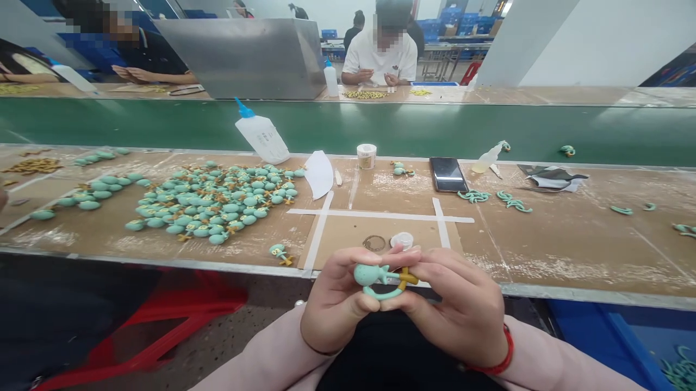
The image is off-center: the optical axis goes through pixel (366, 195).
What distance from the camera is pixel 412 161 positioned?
506 mm

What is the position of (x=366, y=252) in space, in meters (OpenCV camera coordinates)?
(0.000, 0.062, 0.141)

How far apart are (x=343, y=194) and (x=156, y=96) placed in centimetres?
152.8

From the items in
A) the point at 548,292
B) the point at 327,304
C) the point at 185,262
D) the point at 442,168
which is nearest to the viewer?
the point at 327,304

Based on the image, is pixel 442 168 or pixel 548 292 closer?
pixel 548 292

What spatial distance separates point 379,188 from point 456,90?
111.7cm

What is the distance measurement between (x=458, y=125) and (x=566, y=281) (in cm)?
219.4

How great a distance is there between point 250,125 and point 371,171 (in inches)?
12.73

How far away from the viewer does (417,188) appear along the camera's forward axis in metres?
0.432

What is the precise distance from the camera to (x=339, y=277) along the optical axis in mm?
151

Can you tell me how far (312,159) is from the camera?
52.6 cm

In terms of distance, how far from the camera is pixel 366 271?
0.439 feet

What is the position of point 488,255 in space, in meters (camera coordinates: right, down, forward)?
(0.224, 0.146, 0.314)

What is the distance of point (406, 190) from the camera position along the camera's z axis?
42.7 cm

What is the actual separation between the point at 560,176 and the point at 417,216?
0.405 meters

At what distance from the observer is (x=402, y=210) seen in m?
0.382

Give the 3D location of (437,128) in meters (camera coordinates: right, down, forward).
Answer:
(0.779, -0.964, 1.879)

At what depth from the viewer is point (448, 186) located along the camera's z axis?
42.6cm

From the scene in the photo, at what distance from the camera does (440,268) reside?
138 mm

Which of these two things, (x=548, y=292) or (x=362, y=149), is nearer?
(x=548, y=292)

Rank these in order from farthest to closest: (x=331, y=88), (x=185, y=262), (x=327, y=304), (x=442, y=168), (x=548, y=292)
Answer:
(x=331, y=88), (x=442, y=168), (x=185, y=262), (x=548, y=292), (x=327, y=304)

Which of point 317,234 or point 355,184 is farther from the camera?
point 355,184

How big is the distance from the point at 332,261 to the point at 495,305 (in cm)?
12.7
